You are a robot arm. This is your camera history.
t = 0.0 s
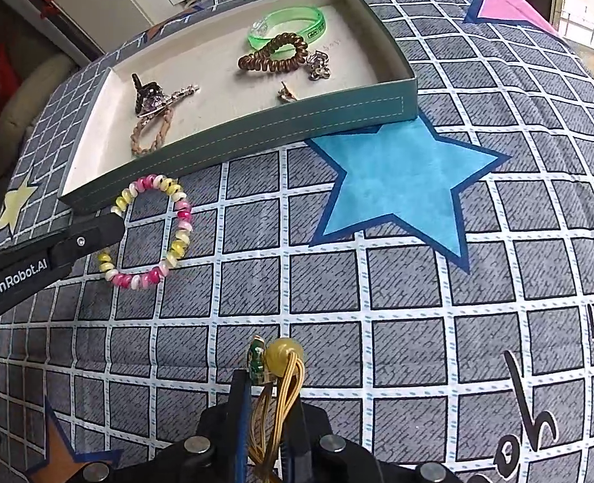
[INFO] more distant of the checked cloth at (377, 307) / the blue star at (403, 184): The blue star.
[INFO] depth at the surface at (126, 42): 422 millimetres.
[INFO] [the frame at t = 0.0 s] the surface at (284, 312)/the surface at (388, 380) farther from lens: The surface at (284, 312).
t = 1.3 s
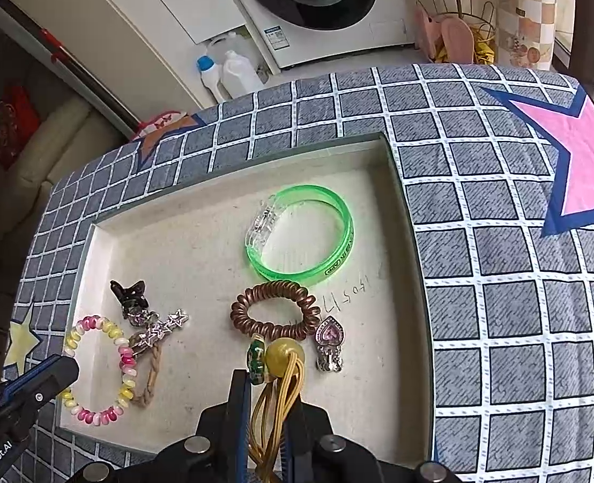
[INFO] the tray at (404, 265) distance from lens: 201 millimetres.
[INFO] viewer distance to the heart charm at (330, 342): 188 millimetres.
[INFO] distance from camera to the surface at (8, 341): 330 millimetres.
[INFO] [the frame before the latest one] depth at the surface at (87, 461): 163 millimetres.
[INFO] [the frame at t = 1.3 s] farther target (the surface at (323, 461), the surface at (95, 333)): The surface at (95, 333).
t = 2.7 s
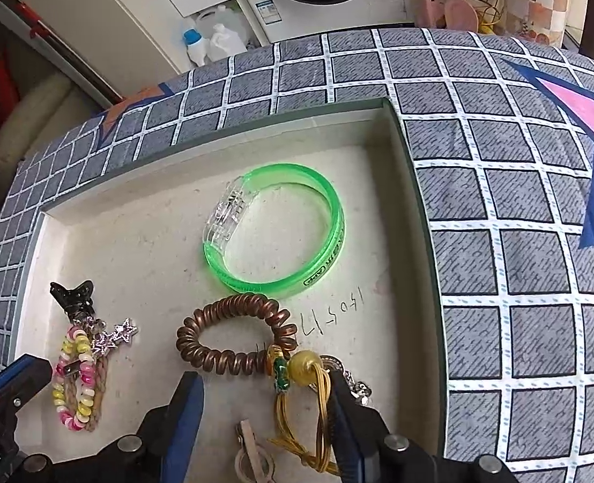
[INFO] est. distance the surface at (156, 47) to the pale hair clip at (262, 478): 1155 millimetres.
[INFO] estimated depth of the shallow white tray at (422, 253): 134 millimetres.
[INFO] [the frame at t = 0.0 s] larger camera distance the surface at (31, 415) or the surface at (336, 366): The surface at (31, 415).
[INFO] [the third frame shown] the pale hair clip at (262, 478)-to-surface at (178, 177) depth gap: 93 millimetres.
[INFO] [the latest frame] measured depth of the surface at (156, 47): 879 millimetres.
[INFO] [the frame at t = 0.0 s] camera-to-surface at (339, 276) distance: 175 millimetres.
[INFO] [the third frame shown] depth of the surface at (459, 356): 131 millimetres.
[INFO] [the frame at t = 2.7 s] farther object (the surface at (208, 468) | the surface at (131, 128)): The surface at (131, 128).
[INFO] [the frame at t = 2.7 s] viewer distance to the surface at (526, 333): 124 millimetres.
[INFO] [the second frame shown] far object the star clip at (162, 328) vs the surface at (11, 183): The surface at (11, 183).
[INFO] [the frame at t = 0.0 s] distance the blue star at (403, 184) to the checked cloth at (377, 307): 75 millimetres.
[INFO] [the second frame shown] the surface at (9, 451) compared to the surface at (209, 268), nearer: The surface at (9, 451).
